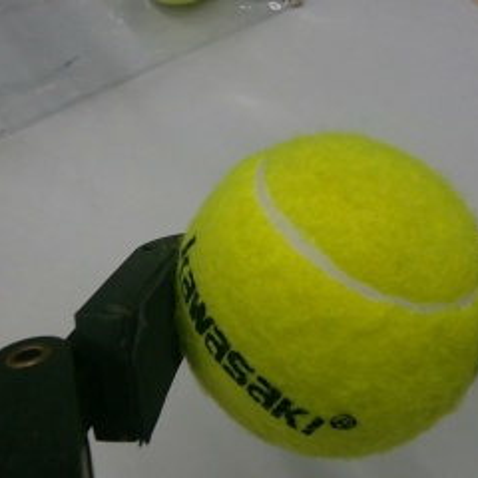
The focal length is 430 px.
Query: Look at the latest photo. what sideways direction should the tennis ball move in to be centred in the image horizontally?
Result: Left
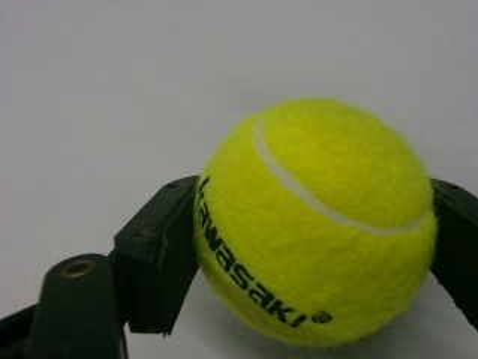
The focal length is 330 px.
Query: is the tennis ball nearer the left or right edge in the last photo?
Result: Right
